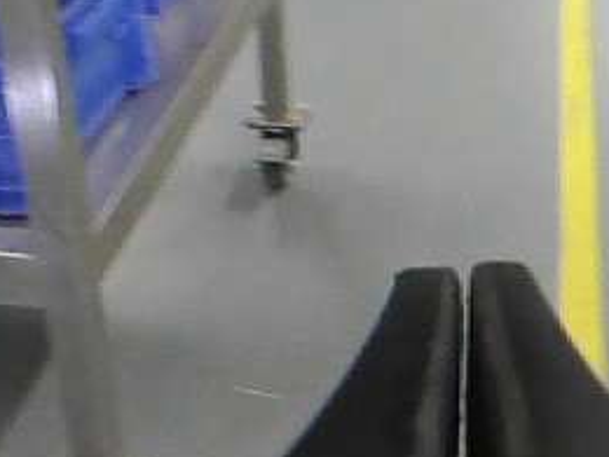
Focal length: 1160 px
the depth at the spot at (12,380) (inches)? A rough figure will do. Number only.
60
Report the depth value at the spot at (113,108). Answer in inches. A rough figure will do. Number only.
51
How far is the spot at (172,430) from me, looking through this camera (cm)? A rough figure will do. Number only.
145
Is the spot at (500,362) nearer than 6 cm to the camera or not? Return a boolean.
false
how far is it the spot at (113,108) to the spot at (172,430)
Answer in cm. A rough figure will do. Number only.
40
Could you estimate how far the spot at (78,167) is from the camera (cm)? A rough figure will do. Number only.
104
